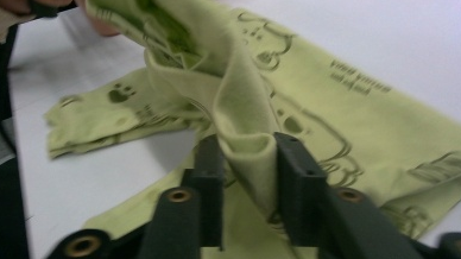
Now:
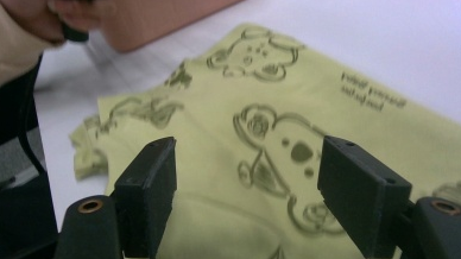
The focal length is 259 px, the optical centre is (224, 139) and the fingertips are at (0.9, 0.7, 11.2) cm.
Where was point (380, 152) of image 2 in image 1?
[365, 133]
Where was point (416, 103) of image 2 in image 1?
[400, 90]
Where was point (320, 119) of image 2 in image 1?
[310, 103]
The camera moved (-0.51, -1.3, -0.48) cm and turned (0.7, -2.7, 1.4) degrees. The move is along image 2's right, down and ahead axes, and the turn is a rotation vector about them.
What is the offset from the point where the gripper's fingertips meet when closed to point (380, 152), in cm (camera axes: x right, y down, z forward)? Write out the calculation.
Same point in image 1: (365, 133)
Lens distortion: small
Without the rotation = (365, 133) rotated by (-0.7, 2.7, -1.4) degrees = (381, 132)
Parallax in y = 132 - 152 = -20 px
Pixels from centre = 132 - 139 = -7 px
Depth = (focal length * move down - pixels from centre * move ahead) / parallax = (259 * (-1.3) - (-7) * (-0.48)) / (-20) = (-336.7 - 3.36) / (-20) = -340.06 / (-20) = 17.0 cm
Right of the camera: about 10.4 cm
Down from the camera: about 0.9 cm
Offset = (right, down, depth) - fingertips = (10.4, 0.9, 17.0) - (0.9, 0.7, 11.2) = (9.5, 0.2, 5.8) cm
Between the fingers? no
